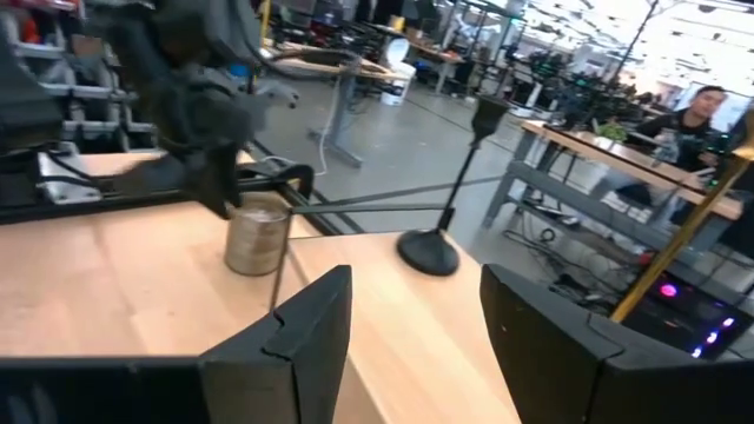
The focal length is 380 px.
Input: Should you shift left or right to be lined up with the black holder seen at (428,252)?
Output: right
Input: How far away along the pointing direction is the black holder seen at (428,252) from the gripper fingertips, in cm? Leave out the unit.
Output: 25.2
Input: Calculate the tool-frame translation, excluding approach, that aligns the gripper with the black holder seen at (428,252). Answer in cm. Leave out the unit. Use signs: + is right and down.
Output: (4.0, 11.7)
